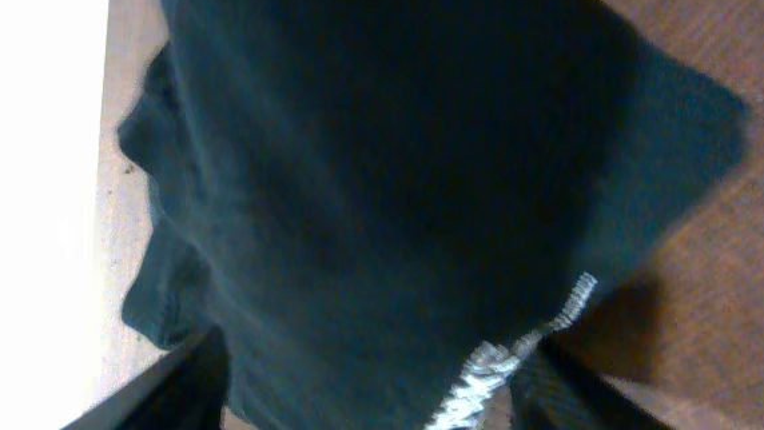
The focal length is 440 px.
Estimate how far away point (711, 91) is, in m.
0.066
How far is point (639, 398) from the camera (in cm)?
8.1
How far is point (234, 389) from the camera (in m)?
0.134
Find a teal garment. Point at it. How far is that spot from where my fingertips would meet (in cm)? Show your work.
Where the fingertips would meet: pixel (351, 347), depth ~ 9.5 cm
Teal garment: pixel (370, 238), depth ~ 7.6 cm
Ahead = object depth - fingertip depth = 7.6 - 9.5 = -1.9 cm
Right of the fingertips ~ 0.3 cm
Down from the fingertips ~ -2.6 cm
Distance = sqrt(ahead**2 + right**2 + down**2) = sqrt((-1.9)**2 + 0.3**2 + (-2.6)**2) = 3.2 cm
